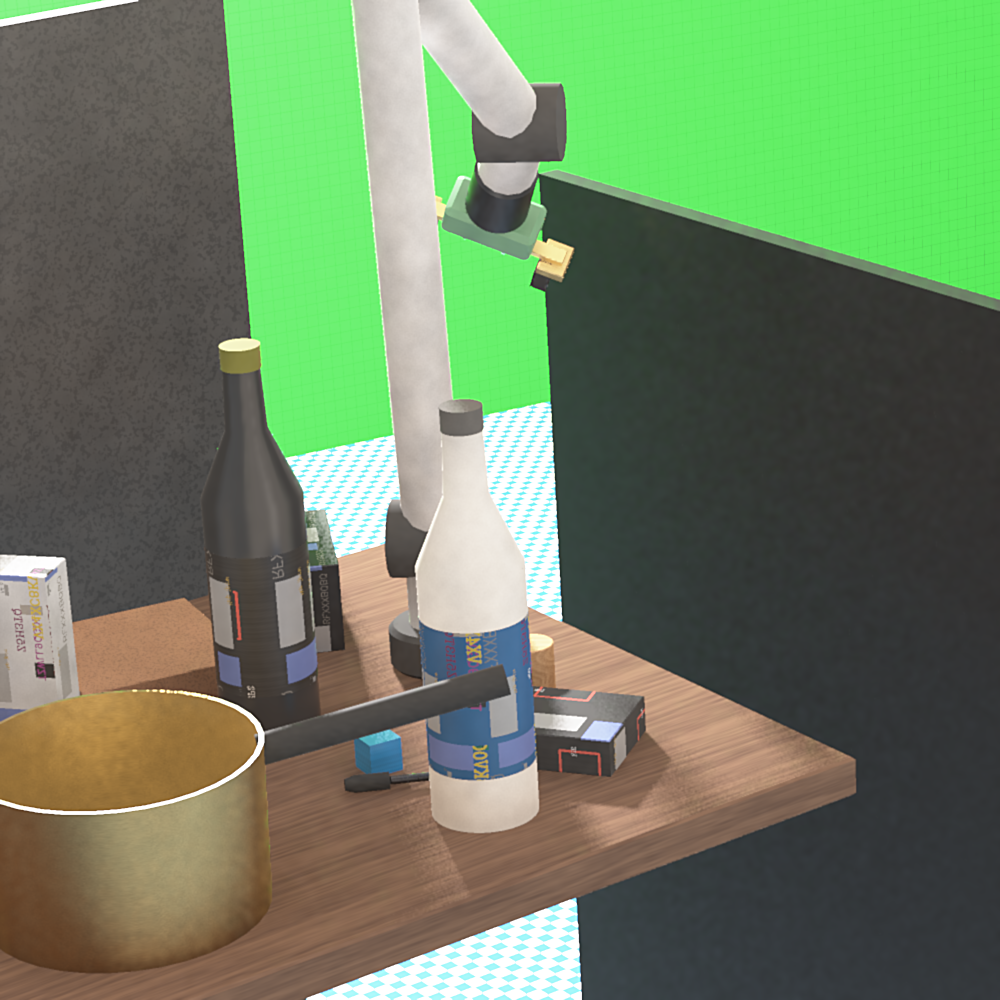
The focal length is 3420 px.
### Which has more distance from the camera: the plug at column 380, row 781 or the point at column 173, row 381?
the point at column 173, row 381

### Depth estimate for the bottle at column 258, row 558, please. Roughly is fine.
2.5 m

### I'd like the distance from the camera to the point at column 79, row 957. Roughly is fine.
2.2 m

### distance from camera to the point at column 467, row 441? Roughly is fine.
2.3 m

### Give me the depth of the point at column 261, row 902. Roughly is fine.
2.3 m

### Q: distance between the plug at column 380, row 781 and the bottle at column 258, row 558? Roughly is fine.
0.2 m

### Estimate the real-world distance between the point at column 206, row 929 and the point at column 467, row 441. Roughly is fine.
0.4 m

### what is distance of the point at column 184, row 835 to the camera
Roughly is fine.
2.2 m

